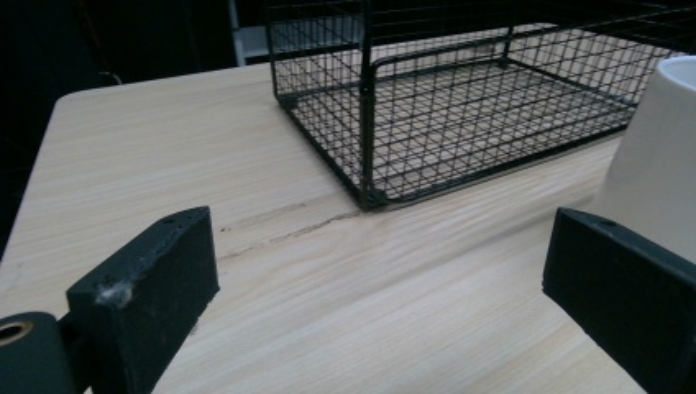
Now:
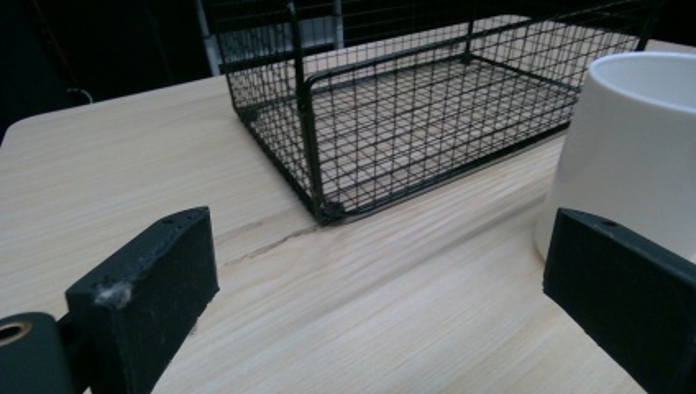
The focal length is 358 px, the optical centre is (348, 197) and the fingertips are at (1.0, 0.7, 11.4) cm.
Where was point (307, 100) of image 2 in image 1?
[371, 84]
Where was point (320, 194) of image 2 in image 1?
[370, 179]
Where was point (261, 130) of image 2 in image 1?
[303, 117]
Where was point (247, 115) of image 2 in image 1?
[288, 102]
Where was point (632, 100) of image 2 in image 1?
out of view
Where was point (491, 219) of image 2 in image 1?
[533, 216]
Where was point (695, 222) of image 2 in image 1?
out of view
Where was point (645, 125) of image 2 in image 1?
out of view
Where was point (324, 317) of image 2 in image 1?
[362, 300]
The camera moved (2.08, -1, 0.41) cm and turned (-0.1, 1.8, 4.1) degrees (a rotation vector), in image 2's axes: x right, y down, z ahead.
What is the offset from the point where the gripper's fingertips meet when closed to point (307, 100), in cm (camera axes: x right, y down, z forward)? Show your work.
Same point in image 1: (371, 84)
Lens distortion: small
Corrected for the turn = (371, 84) rotated by (0.1, -1.8, -4.1) degrees = (352, 82)
Parallax in x = 352 − 307 = 45 px
Pixels from centre = 352 − 348 = 4 px
Depth = (focal length × move right − pixels from centre × move ahead) / parallax = (358 × 2.08 − 4 × 0.41) / 45 = (744.64 − 1.64) / 45 = 743 / 45 = 16.5 cm
Right of the camera = (x − centre x) × depth / focal length = (307 − 348) × 16.5 / 358 = -1.9 cm
Down from the camera = (y − centre y) × depth / focal length = (100 − 197) × 16.5 / 358 = -4.5 cm
From the fingertips = (right, down, depth) − fingertips = (-1.9, -4.5, 16.5) − (1.0, 0.7, 11.4) = (-2.9, -5.2, 5.1) cm
Is that point where the fingertips would close? no
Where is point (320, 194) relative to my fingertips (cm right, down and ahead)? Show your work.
Same point in image 1: (370, 179)
Lens distortion: small
Corrected for the turn = (370, 179) rotated by (0.1, -1.8, -4.1) degrees = (357, 177)
Parallax in x = 357 − 320 = 37 px
Pixels from centre = 357 − 348 = 9 px
Depth = (focal length × move right − pixels from centre × move ahead) / parallax = (358 × 2.08 − 9 × 0.41) / 37 = (744.64 − 3.69) / 37 = 740.95 / 37 = 20.0 cm
Right of the camera = (x − centre x) × depth / focal length = (320 − 348) × 20.0 / 358 = -1.6 cm
Down from the camera = (y − centre y) × depth / focal length = (194 − 197) × 20.0 / 358 = -0.2 cm
From the fingertips = (right, down, depth) − fingertips = (-1.6, -0.2, 20.0) − (1.0, 0.7, 11.4) = (-2.6, -0.9, 8.6) cm
Is that point where the fingertips would close? no
